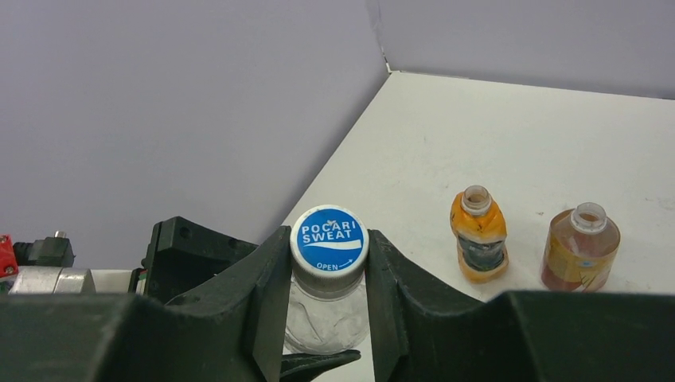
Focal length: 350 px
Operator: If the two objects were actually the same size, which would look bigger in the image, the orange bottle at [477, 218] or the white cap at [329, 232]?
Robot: The white cap.
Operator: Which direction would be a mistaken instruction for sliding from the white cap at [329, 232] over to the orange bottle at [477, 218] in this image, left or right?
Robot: Left.
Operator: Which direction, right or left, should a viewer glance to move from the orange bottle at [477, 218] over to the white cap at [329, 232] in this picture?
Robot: Left.
